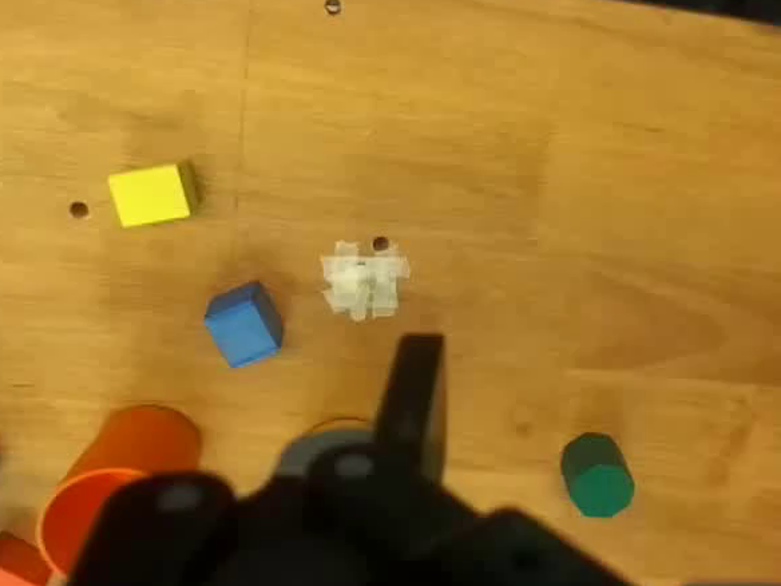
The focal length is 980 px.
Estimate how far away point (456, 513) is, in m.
0.104
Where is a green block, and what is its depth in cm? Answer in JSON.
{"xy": [595, 475], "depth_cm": 58.1}
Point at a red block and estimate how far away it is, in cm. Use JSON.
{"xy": [4, 581], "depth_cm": 56.5}
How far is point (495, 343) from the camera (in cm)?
58.5
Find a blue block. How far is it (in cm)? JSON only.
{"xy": [246, 323], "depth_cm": 52.7}
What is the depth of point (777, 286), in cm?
59.9
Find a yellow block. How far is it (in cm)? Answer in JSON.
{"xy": [154, 196], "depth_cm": 49.7}
